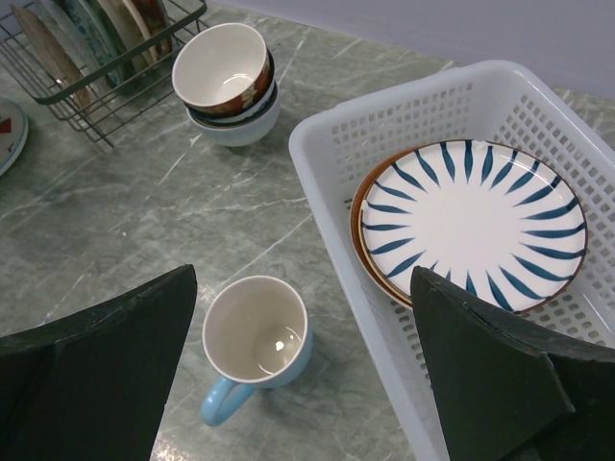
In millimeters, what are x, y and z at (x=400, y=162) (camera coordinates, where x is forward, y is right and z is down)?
(414, 94, -72)

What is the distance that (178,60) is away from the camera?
0.44 m

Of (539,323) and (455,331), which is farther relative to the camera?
(539,323)

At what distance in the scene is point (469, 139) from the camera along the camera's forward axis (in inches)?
16.01

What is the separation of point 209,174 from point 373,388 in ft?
1.08

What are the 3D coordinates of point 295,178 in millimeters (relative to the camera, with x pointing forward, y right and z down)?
(481, -24, -64)

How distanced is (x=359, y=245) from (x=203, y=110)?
0.757ft

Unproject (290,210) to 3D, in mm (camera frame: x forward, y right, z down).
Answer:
(458, -29, -21)

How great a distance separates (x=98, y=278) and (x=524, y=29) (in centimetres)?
61.4

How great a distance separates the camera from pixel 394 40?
0.58m

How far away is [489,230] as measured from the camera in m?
0.36

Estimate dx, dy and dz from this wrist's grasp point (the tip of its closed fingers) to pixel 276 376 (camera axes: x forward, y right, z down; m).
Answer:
(0.125, -0.023, 0.090)

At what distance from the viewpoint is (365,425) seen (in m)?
0.34

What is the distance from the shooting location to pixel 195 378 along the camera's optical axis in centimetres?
37.3

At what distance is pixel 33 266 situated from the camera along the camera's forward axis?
45.7 cm

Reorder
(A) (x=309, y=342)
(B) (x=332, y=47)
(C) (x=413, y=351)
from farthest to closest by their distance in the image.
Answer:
(B) (x=332, y=47), (C) (x=413, y=351), (A) (x=309, y=342)

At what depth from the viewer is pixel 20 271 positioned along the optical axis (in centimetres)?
45.5

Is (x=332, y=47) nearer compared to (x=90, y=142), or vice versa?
(x=90, y=142)

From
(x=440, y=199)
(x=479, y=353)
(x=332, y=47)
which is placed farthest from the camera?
(x=332, y=47)

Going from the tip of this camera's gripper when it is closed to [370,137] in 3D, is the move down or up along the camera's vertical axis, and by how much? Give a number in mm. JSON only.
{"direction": "up", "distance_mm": 118}

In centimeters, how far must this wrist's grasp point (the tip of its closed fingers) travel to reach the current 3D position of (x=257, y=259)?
28.8

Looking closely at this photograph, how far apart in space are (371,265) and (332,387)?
0.12m

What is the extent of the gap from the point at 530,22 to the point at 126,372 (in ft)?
1.89

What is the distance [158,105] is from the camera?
1.886 feet

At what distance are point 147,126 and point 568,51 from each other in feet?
1.91

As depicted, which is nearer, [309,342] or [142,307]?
[142,307]

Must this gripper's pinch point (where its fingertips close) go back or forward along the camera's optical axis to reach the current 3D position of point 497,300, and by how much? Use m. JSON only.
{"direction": "forward", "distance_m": 0.173}
